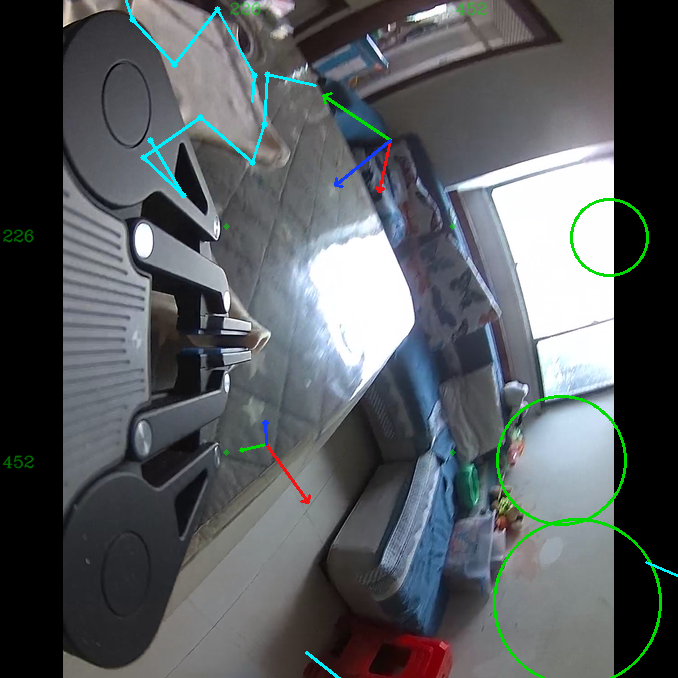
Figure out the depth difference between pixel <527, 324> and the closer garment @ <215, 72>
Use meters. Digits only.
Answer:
2.31
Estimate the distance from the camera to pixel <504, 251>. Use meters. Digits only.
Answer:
2.44
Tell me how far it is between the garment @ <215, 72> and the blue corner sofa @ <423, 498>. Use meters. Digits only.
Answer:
1.57
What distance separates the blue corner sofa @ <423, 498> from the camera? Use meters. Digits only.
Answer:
1.36
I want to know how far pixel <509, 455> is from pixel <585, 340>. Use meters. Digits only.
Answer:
1.33
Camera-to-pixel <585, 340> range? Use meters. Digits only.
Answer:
2.46
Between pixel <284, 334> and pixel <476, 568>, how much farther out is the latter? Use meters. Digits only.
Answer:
1.00
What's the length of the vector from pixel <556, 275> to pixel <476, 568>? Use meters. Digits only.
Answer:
2.36
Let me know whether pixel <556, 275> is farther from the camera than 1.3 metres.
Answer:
yep
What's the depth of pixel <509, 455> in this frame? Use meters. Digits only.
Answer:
2.16
